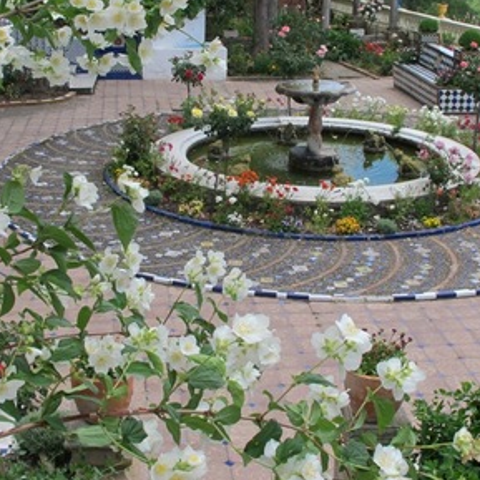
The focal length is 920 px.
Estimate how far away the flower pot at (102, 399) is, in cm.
214.6
